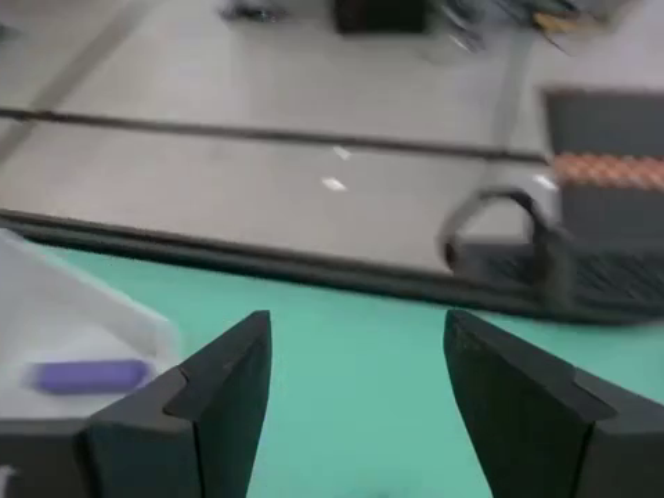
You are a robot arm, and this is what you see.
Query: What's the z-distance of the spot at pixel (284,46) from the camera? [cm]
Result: Roughly 217.7 cm
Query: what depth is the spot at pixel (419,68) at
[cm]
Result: Roughly 199.0 cm
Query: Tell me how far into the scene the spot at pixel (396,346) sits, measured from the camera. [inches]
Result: Roughly 12.2 in
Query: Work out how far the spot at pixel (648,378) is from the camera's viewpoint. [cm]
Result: Roughly 27.2 cm
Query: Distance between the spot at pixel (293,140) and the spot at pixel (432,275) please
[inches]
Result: Roughly 59.1 in
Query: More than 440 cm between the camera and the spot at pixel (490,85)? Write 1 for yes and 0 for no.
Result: 0
